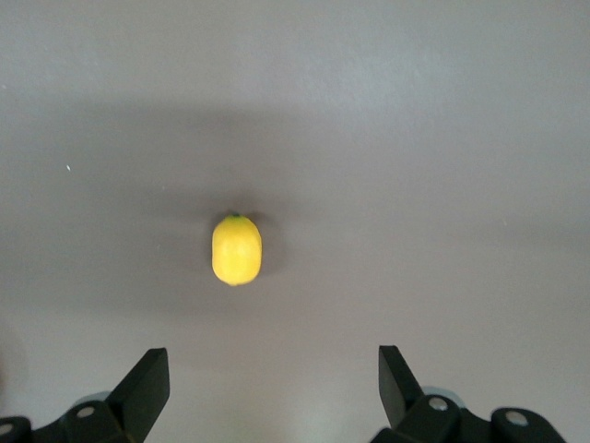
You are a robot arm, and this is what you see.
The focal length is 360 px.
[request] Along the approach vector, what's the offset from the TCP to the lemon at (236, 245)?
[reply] 26 centimetres
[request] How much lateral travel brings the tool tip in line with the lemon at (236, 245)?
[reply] left by 6 centimetres
